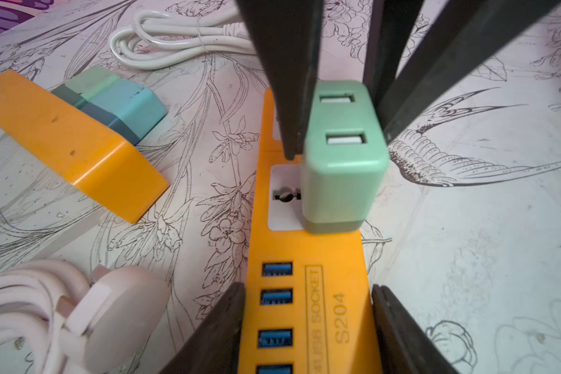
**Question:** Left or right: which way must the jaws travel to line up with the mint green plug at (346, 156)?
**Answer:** right

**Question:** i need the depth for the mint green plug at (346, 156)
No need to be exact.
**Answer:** 0.07 m

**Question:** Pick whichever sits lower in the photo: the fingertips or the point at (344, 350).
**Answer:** the point at (344, 350)

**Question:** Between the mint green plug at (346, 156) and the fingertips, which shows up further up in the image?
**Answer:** the mint green plug at (346, 156)

